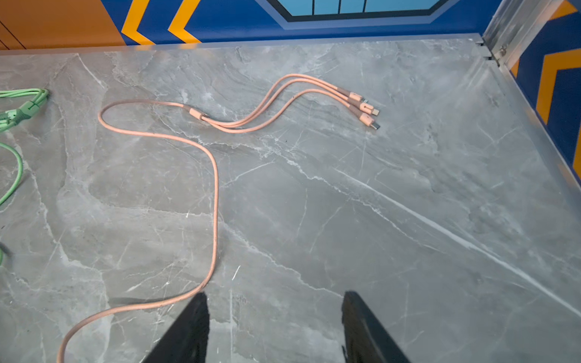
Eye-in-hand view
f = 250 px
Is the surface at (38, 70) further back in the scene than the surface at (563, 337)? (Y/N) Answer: Y.
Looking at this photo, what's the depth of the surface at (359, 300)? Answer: 0.091 m.
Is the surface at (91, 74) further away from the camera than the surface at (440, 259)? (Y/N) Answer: Y.
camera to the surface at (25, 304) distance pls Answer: 0.206 m.
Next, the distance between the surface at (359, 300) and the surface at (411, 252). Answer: 0.148 m.
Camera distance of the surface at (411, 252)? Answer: 0.218 m.
